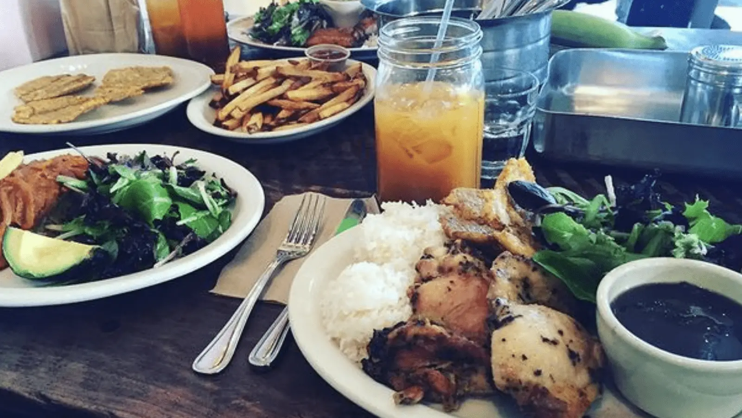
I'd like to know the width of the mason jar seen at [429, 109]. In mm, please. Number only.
86

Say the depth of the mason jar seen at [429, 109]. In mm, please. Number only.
825

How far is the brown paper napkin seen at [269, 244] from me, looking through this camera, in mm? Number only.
830

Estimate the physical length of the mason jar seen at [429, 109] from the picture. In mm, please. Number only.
147

